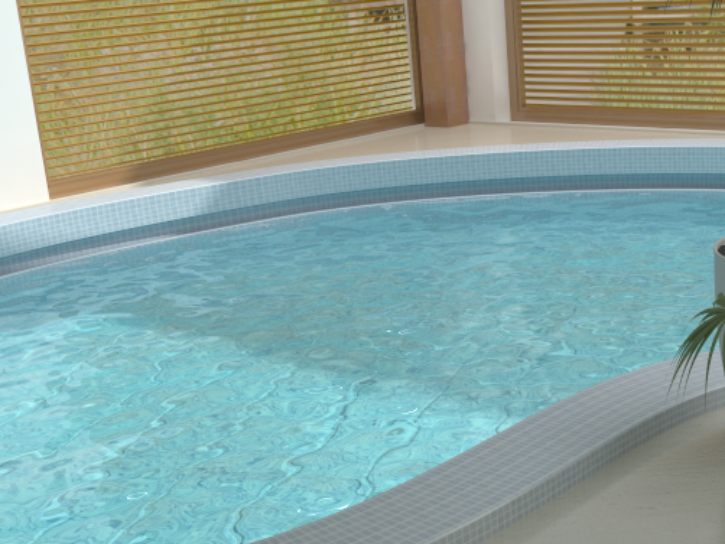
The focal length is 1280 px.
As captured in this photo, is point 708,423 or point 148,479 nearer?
point 708,423

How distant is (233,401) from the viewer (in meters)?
5.70

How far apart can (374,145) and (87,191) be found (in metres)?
2.60

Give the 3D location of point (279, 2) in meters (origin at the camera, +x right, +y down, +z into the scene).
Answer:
(-0.71, -2.35, 11.54)

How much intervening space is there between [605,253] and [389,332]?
6.27 ft

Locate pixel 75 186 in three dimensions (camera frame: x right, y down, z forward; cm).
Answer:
(-214, -63, 996)

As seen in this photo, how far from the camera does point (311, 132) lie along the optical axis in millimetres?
11567

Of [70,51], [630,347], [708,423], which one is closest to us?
[708,423]

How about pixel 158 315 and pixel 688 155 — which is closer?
pixel 158 315

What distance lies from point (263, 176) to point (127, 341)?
120 inches

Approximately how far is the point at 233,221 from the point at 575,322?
389cm

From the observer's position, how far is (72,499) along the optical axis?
4.78 meters

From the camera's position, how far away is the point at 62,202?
30.1 ft

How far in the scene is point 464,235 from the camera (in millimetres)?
8641

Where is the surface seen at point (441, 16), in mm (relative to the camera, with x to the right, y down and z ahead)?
(727, -2320, 11855)

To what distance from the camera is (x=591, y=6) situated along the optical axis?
1159 cm

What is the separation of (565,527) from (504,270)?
4131 millimetres

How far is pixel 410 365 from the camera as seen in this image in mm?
5972

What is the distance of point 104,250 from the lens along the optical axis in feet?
29.9

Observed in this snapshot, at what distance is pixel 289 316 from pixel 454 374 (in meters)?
1.48

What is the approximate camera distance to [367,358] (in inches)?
242

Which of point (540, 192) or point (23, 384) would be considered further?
point (540, 192)

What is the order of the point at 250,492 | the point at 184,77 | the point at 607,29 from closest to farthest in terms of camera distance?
the point at 250,492 → the point at 607,29 → the point at 184,77
